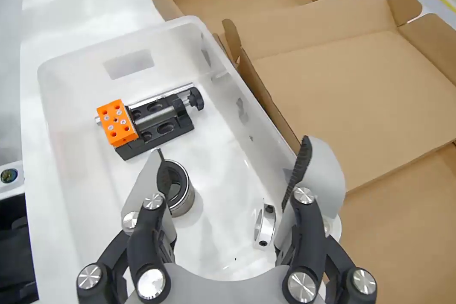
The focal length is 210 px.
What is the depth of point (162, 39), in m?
0.280
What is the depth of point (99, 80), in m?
0.279
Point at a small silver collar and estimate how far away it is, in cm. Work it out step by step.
Location: (265, 232)
Opposite edges: (261, 248), (268, 204)
Size in pixels = sqrt((268 - 261)^2 + (248 - 204)^2) = 45 px
Actual size: about 5.1 cm
Depth = focal length * actual size / size in pixels = 210 * 5.1 / 45 = 23.8 cm
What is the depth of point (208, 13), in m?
0.402
